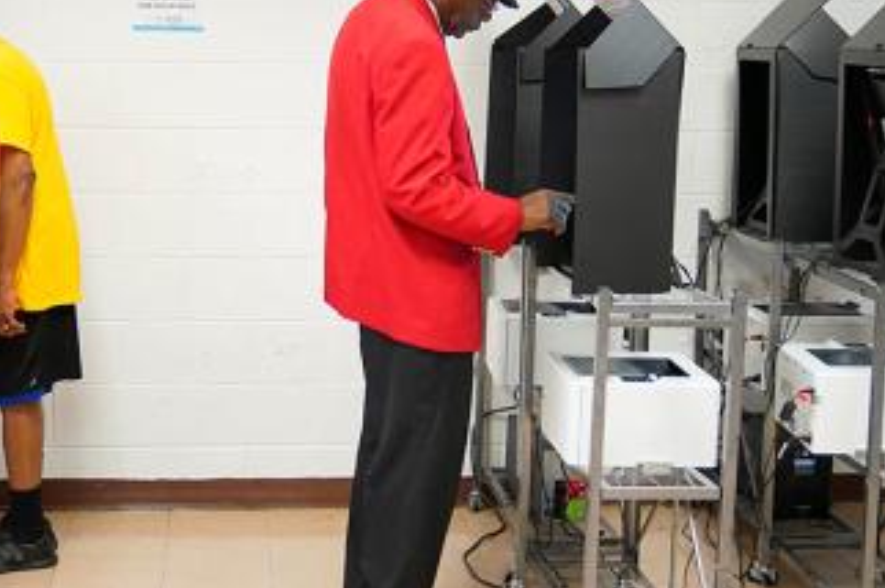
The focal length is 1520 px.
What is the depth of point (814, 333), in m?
4.484
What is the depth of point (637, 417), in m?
3.289
